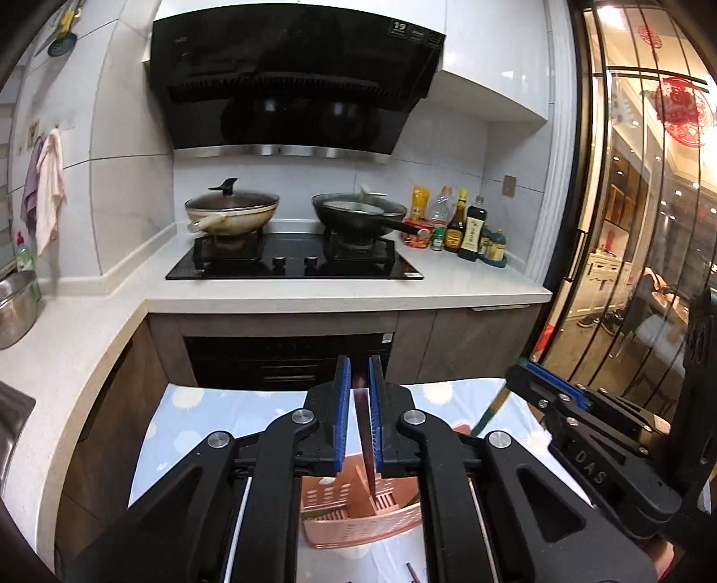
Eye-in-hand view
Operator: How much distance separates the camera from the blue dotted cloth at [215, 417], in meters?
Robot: 0.357 meters
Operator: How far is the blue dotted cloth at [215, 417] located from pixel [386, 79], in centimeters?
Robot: 93.0 centimeters
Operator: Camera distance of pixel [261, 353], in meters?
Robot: 0.690 meters
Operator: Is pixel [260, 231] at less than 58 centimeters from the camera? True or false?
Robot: False
